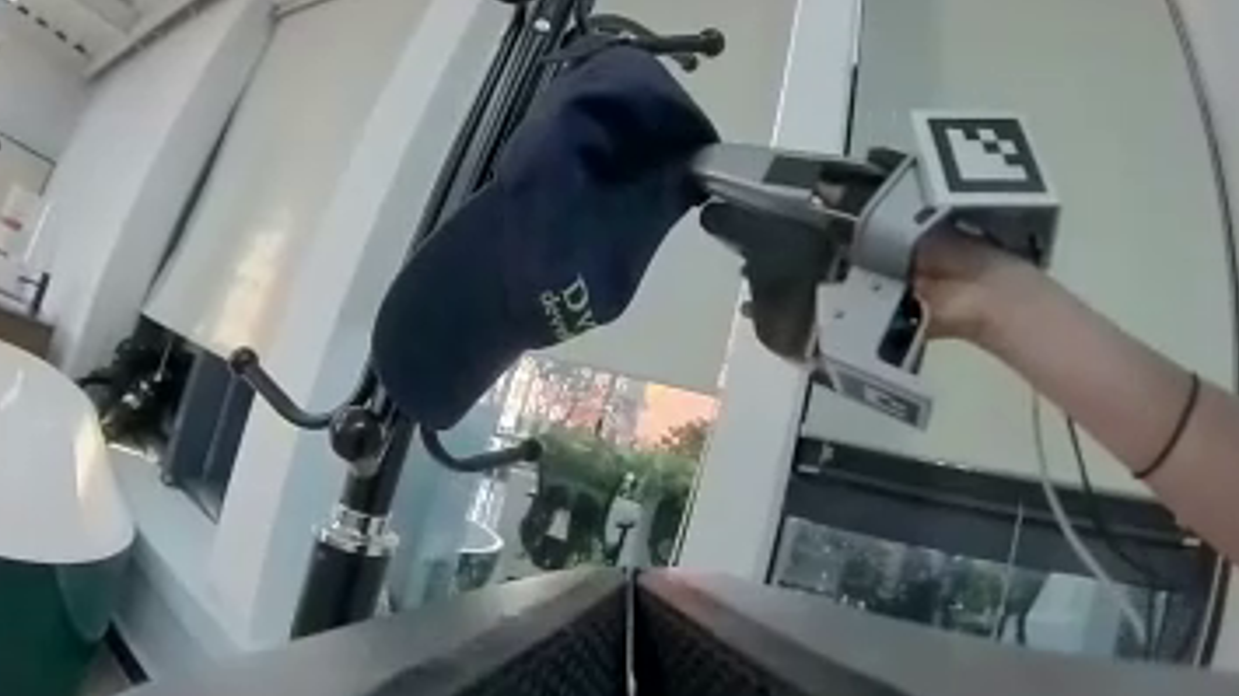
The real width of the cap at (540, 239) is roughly 11 centimetres.
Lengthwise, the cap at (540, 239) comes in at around 25 centimetres.
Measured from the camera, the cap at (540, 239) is 28 centimetres away.
